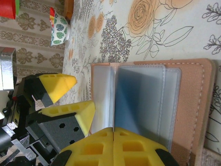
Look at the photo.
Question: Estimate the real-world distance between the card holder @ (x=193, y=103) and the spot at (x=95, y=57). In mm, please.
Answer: 170 mm

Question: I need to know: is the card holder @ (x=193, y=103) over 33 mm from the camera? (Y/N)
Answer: Y

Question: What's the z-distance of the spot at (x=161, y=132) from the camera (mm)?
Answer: 79 mm

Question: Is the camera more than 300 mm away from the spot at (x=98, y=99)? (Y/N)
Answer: N

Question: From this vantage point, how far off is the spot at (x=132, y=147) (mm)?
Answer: 72 mm

